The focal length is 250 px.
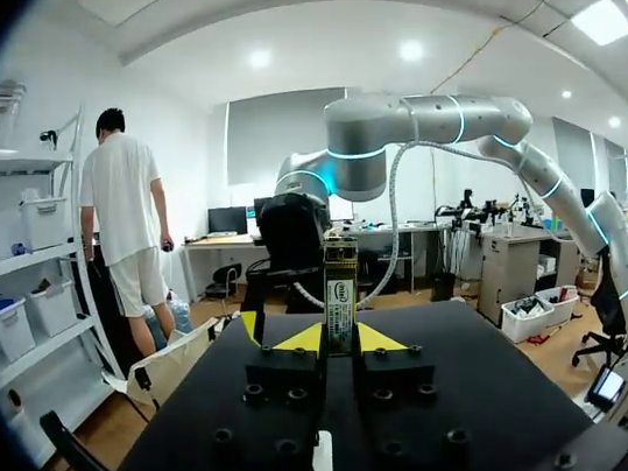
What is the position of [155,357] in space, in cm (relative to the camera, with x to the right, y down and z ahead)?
(-52.9, 39.2, 60.6)

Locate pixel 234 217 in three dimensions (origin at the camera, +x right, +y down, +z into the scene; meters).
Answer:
(-1.051, -0.235, 3.125)

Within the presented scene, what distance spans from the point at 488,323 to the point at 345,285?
1.890 feet

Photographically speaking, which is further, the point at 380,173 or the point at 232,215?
the point at 232,215

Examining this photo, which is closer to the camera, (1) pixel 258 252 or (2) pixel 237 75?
(2) pixel 237 75

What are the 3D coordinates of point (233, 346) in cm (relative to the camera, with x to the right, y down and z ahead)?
(-19.8, 26.5, 52.4)

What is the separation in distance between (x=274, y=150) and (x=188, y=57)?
166.3 centimetres

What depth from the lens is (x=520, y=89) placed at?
6.244 ft

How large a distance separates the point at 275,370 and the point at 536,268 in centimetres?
227.0

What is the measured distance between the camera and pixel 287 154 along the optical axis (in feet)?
9.905

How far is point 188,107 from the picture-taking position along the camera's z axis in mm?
2547

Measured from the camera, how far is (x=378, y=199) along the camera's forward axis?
291.8cm

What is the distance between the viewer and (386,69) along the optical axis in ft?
7.362

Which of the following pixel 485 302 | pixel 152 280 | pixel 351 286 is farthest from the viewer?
pixel 485 302

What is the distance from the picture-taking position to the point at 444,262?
2.504 metres

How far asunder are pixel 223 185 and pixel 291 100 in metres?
1.474

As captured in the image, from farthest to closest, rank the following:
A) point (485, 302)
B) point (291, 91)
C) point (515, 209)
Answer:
point (291, 91) > point (515, 209) > point (485, 302)

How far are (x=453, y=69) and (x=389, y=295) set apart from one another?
274.0 cm

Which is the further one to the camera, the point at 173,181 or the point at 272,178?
the point at 272,178

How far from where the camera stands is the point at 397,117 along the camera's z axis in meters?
0.331

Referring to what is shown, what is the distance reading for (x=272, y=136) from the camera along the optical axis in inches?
118.58

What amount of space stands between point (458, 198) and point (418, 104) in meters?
2.894

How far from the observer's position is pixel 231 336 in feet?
1.881
